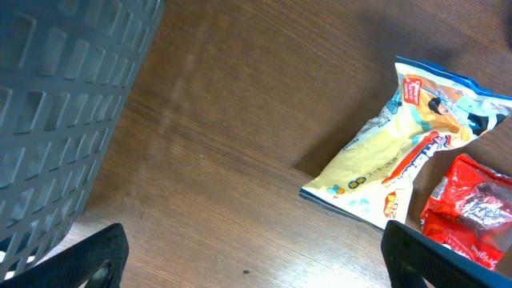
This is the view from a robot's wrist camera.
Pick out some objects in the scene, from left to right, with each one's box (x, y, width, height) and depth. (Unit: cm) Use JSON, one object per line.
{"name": "gray plastic basket", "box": [0, 0, 163, 282], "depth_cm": 16.3}
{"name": "yellow snack bag", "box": [301, 57, 211, 172], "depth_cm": 23.8}
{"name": "red snack bag", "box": [421, 154, 91, 116], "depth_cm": 29.6}

